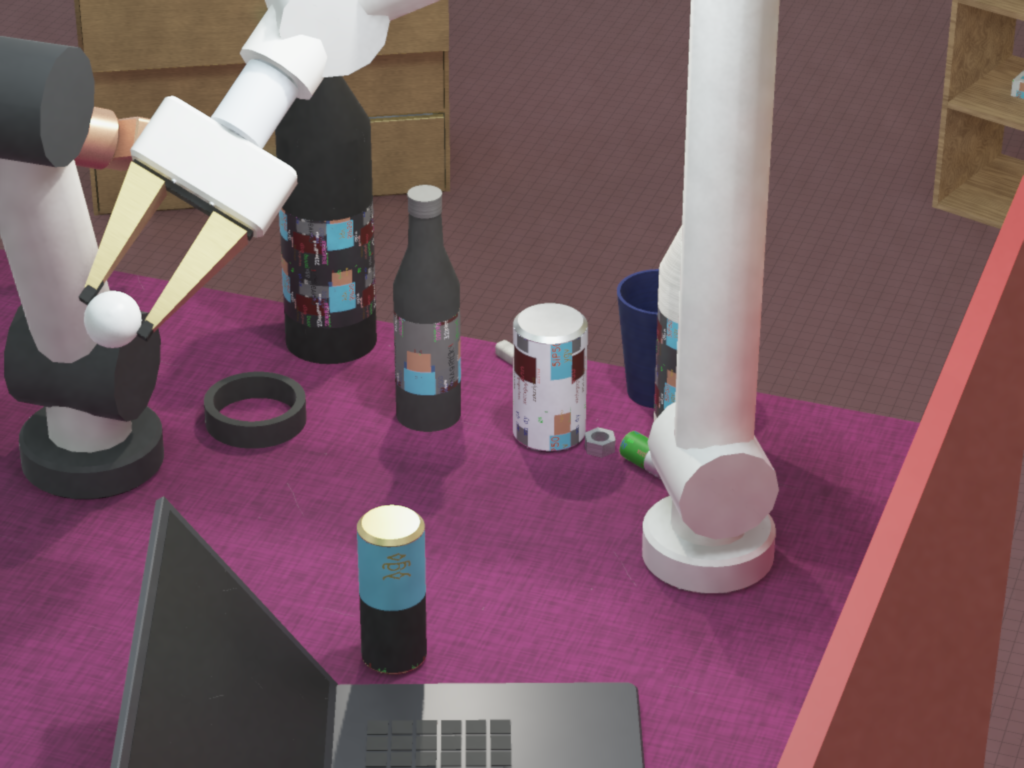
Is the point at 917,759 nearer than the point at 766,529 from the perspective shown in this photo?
Yes

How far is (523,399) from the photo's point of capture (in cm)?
239.8

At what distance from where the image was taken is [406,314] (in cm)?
238.9

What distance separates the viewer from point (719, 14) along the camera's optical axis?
78.13 inches

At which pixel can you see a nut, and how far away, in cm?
(600, 442), 241.1 cm

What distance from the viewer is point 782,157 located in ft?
14.15

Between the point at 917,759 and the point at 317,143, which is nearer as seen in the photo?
the point at 917,759

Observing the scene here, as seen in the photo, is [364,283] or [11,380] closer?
[11,380]

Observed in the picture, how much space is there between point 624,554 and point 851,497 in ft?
0.72

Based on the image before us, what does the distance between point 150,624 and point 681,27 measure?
2.99 m

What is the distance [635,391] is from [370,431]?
249 millimetres

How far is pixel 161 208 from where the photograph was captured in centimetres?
414.3

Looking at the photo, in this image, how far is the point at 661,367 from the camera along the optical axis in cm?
236.3

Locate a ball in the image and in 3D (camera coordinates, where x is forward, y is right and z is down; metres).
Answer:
(112, 319), at (2.006, -0.299, -0.048)

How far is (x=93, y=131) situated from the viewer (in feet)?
8.06

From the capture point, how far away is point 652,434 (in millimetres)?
2256

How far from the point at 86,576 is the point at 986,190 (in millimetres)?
2279

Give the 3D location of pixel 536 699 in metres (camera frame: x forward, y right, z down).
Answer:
(2.107, 0.019, 0.248)

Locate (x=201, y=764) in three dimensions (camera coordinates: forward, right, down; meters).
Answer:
(1.860, -0.215, 0.264)
